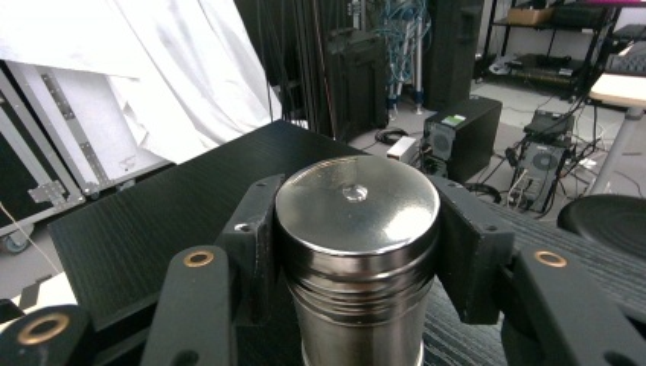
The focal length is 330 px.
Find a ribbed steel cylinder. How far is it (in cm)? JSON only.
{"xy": [357, 203], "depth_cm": 7.7}
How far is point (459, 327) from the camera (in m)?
0.138
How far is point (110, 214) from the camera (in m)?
0.225
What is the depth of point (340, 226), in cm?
7.0
